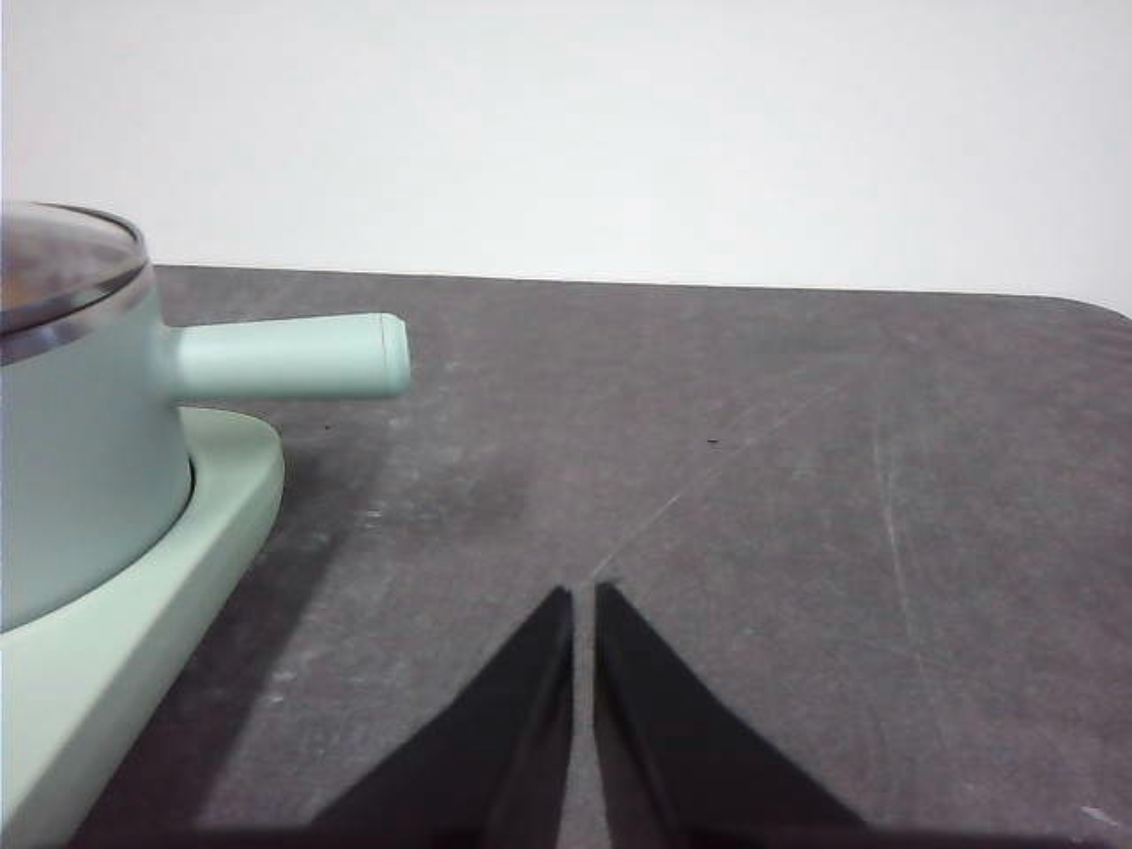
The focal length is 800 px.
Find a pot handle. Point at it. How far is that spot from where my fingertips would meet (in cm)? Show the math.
Where the fingertips would meet: at (586, 613), depth ≈ 12.3 cm
Pot handle: at (324, 354), depth ≈ 27.8 cm
Forward = object depth - fingertip depth = 27.8 - 12.3 = 15.5 cm
Right of the fingertips ≈ -9.0 cm
Down from the fingertips ≈ -5.3 cm
Distance = √(forward² + right² + down²) = √(15.5² + (-9.0)² + (-5.3)²) = 18.7 cm
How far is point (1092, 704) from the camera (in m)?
0.297
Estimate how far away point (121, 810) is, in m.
0.247
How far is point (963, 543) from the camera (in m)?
0.386
